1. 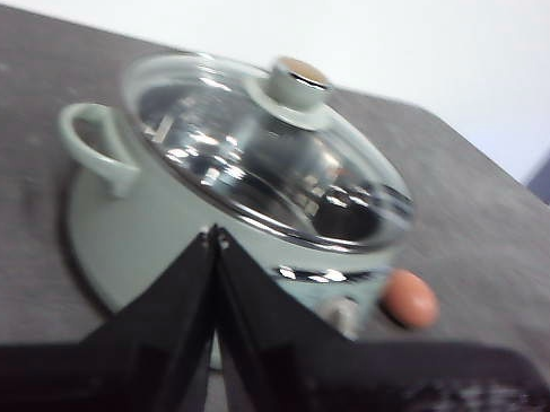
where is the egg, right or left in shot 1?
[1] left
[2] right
2
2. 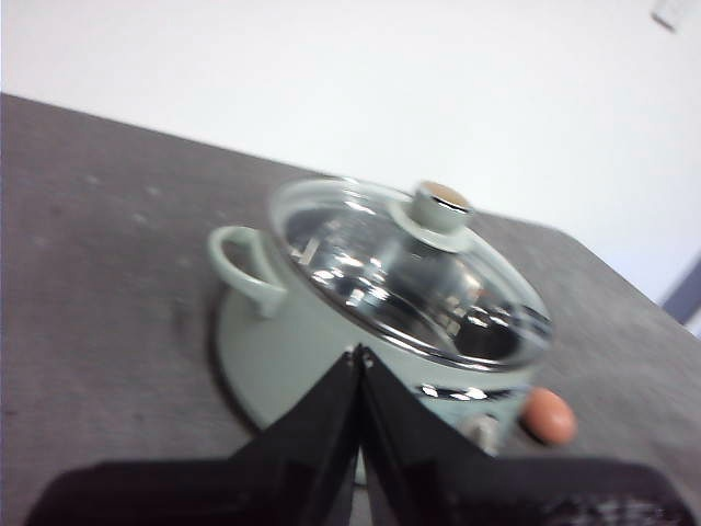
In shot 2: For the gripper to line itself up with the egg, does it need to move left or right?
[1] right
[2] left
1
